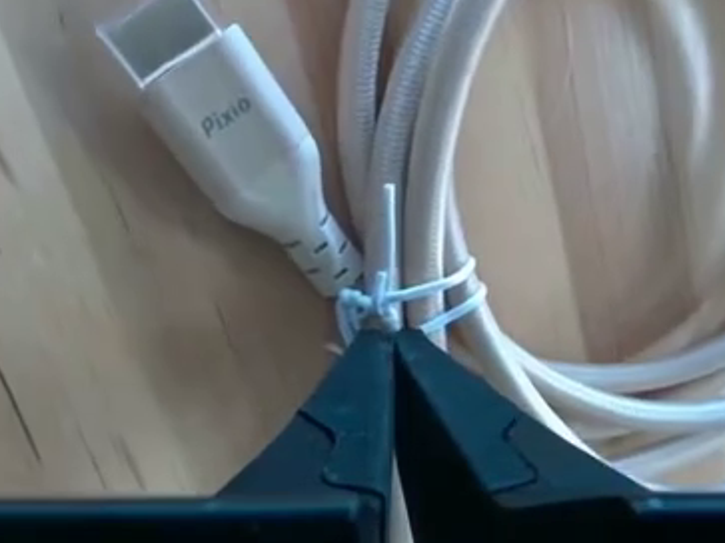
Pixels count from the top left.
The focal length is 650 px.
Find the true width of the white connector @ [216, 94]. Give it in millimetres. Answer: roughly 20 mm
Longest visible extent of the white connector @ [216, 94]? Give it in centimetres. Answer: roughly 5.6 cm
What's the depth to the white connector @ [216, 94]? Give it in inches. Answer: roughly 3.8 in
